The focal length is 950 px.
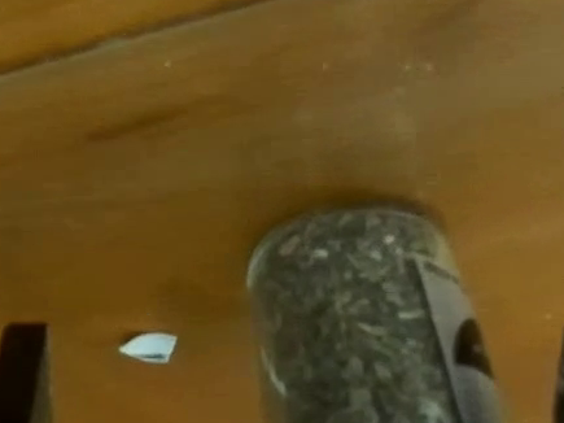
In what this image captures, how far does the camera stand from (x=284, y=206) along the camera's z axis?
192mm

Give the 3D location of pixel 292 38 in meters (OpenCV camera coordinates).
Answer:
(0.001, -0.029, 0.160)

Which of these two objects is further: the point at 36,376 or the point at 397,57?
the point at 397,57

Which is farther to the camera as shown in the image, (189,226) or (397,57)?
(189,226)

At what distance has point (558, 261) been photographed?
21.6cm

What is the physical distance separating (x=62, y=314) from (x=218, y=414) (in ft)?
0.20

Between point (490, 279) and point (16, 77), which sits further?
point (490, 279)

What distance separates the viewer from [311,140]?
0.587 ft

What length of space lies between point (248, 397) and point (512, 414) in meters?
0.07

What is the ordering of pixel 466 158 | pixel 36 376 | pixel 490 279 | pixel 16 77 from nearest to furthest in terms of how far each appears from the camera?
pixel 36 376
pixel 16 77
pixel 466 158
pixel 490 279

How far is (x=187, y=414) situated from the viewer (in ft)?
0.81

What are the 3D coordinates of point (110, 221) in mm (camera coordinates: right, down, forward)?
(-34, 2, 188)

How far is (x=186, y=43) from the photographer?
158mm

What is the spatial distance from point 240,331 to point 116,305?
0.03 metres

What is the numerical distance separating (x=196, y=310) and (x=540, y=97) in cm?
8.5

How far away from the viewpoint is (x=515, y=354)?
244 mm

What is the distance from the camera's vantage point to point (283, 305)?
189 mm

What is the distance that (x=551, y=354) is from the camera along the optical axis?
0.807ft

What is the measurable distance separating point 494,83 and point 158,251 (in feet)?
0.24

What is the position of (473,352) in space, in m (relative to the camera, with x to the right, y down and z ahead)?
(0.034, 0.026, 0.179)

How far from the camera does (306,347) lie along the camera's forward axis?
0.18 meters

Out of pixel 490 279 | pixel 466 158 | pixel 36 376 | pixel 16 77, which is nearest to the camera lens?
pixel 36 376
